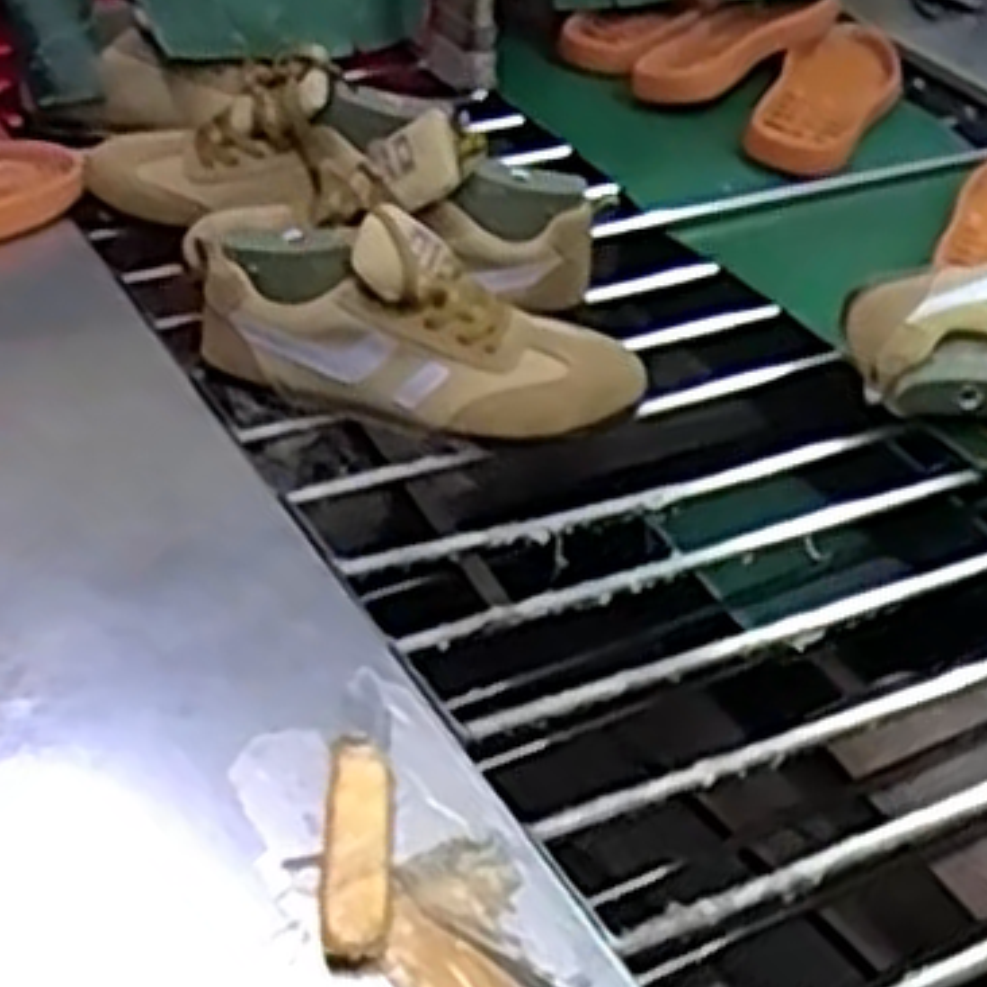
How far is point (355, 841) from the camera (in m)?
0.719
